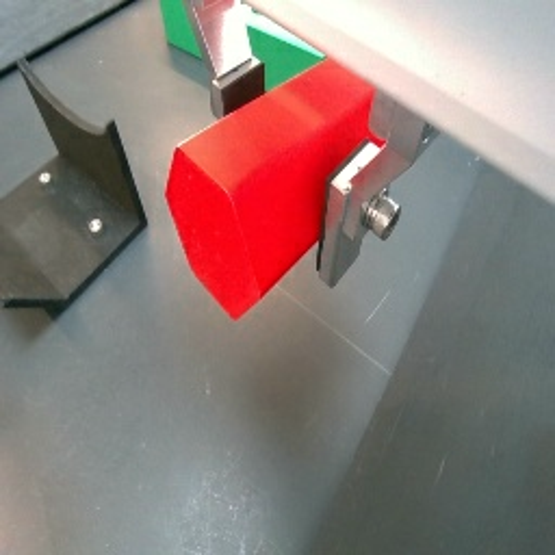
Is point 137,506 nearer the camera than point 228,176 is?
[a] No [b] Yes

a

Is point 280,174 nearer the camera than point 456,395 is?
[a] Yes [b] No

a

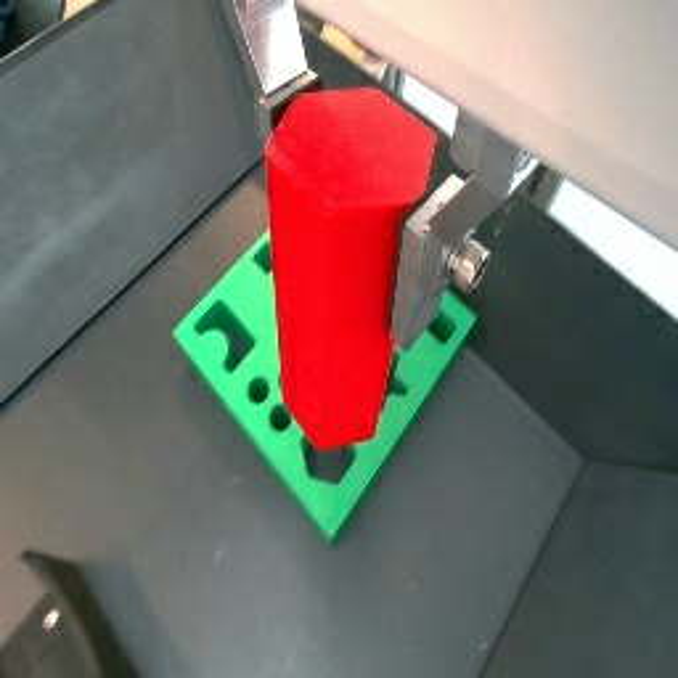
Is point 17,610 nearer the camera than point 19,321 is?
[a] Yes [b] No

a

Is point 258,576 nearer the camera than point 308,295 is?
[a] Yes [b] No

b

